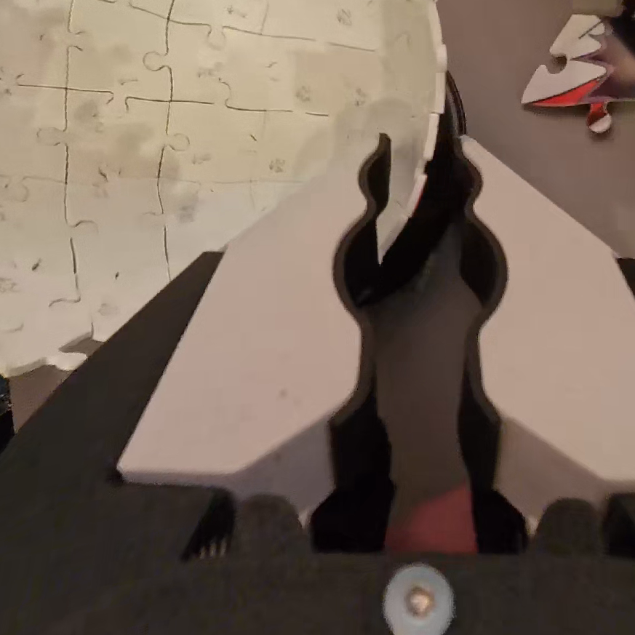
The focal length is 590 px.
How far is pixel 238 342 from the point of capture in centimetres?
8.4

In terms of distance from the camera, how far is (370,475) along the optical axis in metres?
0.16

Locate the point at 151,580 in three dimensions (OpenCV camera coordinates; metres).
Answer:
(-0.013, 0.021, 0.060)

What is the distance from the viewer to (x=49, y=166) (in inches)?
5.97

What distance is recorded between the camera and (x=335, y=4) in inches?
5.05

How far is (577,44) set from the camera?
0.12 metres

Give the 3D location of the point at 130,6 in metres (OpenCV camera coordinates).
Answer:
(-0.046, -0.078, 0.142)

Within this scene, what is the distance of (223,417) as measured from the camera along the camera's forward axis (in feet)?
0.25

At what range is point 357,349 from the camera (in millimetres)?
81

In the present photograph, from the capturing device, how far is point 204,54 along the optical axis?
14.9 centimetres

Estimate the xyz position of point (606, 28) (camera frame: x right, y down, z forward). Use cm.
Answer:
(6.9, -6.9, 12.1)

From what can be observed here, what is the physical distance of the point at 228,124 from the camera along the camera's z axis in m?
0.16
